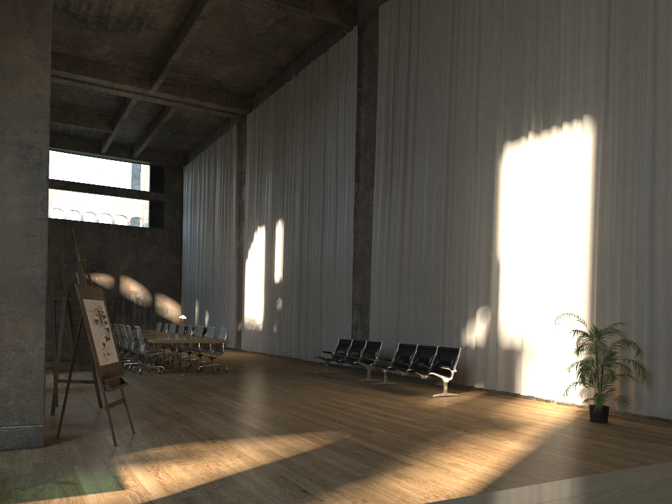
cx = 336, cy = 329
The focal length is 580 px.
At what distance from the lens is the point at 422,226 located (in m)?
12.1

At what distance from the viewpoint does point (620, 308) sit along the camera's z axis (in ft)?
26.7

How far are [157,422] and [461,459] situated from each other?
355cm

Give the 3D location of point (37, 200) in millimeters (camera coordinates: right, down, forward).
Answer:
(-2736, -1185, 5278)

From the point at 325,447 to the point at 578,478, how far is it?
2.71 metres

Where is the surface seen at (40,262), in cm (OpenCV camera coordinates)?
(-272, -62, 531)

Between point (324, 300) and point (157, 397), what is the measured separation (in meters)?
7.57

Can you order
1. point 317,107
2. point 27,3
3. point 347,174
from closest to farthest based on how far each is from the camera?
point 27,3
point 347,174
point 317,107

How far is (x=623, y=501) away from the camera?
3.06 meters

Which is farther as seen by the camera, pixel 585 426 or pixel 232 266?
pixel 232 266

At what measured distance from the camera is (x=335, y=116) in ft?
50.4

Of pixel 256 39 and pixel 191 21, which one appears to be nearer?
pixel 191 21

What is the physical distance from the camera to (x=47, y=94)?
5298mm

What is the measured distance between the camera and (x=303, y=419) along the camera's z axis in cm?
727

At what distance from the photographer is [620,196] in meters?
8.18

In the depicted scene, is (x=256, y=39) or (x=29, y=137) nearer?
(x=29, y=137)

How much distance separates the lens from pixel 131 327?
28365 millimetres

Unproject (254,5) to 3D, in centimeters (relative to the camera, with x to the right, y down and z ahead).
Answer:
(-212, -842, 1496)

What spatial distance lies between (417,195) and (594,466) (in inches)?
323

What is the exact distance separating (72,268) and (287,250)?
14.1 m

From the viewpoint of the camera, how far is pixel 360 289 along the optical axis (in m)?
14.5

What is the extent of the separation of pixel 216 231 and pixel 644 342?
750 inches

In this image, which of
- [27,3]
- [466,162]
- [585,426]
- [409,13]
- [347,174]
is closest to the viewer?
[27,3]
